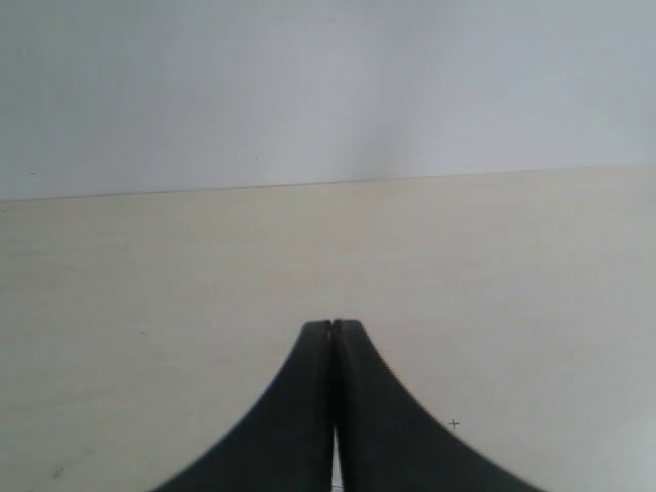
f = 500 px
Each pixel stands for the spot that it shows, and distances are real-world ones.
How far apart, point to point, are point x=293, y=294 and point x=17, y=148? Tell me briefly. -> Best guess: 32.7 cm.
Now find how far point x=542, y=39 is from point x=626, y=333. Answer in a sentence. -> They're about 39.4 cm apart.
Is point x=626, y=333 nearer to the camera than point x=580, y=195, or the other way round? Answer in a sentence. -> Point x=626, y=333 is in front.
